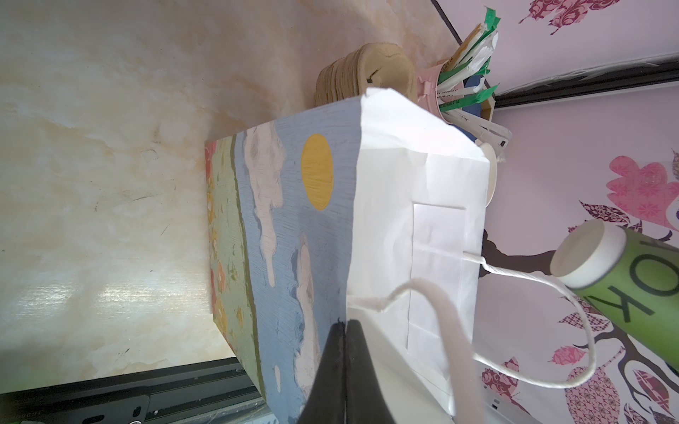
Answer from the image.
Pixel (x=377, y=367) appears at a camera distance of 18.8 cm.
The picture puts pixel (x=566, y=390) at a depth of 60.4 cm.
In camera coordinates, pixel (x=502, y=68) has a depth of 74.0 cm.
Along the camera's viewing axis, pixel (x=560, y=308) is 64.1 cm out.
Measured from the camera, the farther of pixel (x=541, y=47) and pixel (x=347, y=128) is pixel (x=541, y=47).
